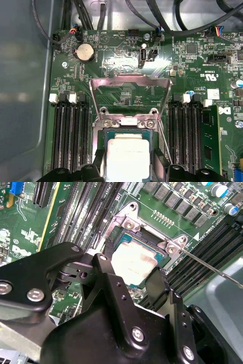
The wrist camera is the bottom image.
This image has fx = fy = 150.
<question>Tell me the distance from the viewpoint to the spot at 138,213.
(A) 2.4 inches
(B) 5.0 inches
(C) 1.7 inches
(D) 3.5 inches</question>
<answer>(B) 5.0 inches</answer>
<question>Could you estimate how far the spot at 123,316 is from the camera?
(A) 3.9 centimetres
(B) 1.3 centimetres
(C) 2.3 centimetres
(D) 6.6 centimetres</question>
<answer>(D) 6.6 centimetres</answer>
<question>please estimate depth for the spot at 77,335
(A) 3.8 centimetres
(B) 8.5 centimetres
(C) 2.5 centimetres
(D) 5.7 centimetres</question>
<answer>(D) 5.7 centimetres</answer>
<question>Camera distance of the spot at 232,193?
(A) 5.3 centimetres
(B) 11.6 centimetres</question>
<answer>(B) 11.6 centimetres</answer>
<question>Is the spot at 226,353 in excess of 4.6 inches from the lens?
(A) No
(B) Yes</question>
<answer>(A) No</answer>
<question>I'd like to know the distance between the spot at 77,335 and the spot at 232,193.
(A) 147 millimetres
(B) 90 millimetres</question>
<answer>(A) 147 millimetres</answer>
